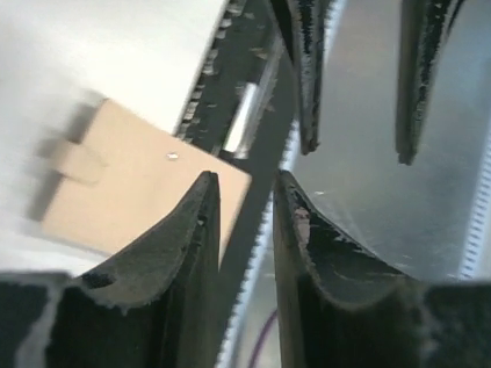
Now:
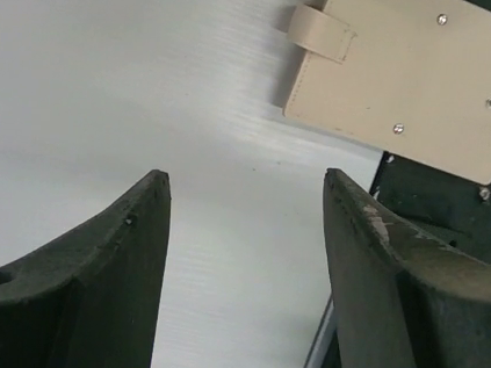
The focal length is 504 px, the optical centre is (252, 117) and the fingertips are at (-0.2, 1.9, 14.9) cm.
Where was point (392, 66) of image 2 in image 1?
[134, 191]
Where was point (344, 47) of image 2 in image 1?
[96, 174]
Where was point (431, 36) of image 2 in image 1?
[164, 169]
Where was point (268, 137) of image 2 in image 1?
[22, 248]
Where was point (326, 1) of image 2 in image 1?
[83, 138]
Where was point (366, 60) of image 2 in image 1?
[113, 185]
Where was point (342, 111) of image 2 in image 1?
[91, 226]
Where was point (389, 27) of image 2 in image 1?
[132, 160]
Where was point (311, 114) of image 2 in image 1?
[65, 227]
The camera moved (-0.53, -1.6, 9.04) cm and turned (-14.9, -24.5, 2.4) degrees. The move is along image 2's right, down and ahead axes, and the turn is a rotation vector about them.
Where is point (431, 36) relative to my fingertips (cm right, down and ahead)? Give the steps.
In image 1: (164, 169)
Lens distortion: small
Without the rotation = (164, 169) rotated by (14.9, 24.5, -2.4) degrees = (384, 34)
Shift in x = 384 - 431 = -47 px
Pixels from centre = 384 - 252 = 132 px
Depth = (focal length × move right - pixels from centre × move ahead) / shift = (504 × (-0.53) - 132 × 9.04) / (-47) = (-267.12 - 1193.28) / (-47) = -1460.4 / (-47) = 31.1 cm
Right of the camera = (x - centre x) × depth / focal length = (431 - 252) × 31.1 / 504 = 11.0 cm
Down from the camera = (y - centre y) × depth / focal length = (36 - 117) × 31.1 / 504 = -5.0 cm
Offset = (right, down, depth) - fingertips = (11.0, -5.0, 31.1) - (-0.2, 1.9, 14.9) = (11.2, -6.9, 16.2) cm
Would the fingertips close on that exact spot? no
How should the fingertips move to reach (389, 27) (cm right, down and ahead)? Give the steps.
In image 1: (132, 160)
Lens distortion: small
Without the rotation = (132, 160) rotated by (14.9, 24.5, -2.4) degrees = (351, 26)
Shift in x = 351 - 389 = -38 px
Pixels from centre = 351 - 252 = 99 px
Depth = (focal length × move right - pixels from centre × move ahead) / shift = (504 × (-0.53) - 99 × 9.04) / (-38) = (-267.12 - 894.96) / (-38) = -1162.08 / (-38) = 30.6 cm
Right of the camera = (x - centre x) × depth / focal length = (389 - 252) × 30.6 / 504 = 8.3 cm
Down from the camera = (y - centre y) × depth / focal length = (27 - 117) × 30.6 / 504 = -5.5 cm
Offset = (right, down, depth) - fingertips = (8.3, -5.5, 30.6) - (-0.2, 1.9, 14.9) = (8.5, -7.4, 15.7) cm
Would the fingertips close on that exact spot? no
